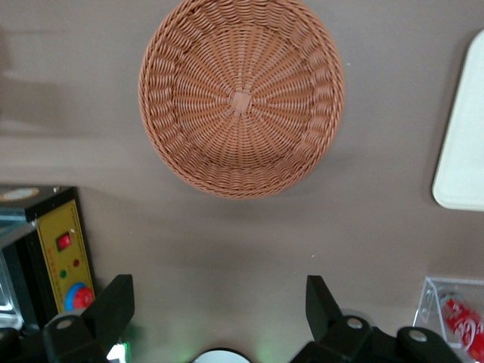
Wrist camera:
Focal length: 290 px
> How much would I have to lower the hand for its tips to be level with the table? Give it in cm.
34.5 cm
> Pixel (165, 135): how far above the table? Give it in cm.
4.0 cm
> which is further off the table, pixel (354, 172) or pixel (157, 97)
pixel (157, 97)
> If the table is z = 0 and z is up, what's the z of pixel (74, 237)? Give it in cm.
4.1 cm
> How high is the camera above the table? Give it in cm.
48.2 cm
